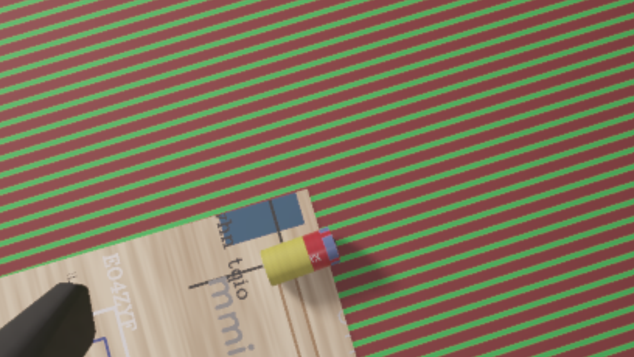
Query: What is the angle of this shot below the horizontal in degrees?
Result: Roughly 85°
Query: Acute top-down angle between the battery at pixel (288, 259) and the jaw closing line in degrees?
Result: Roughly 21°
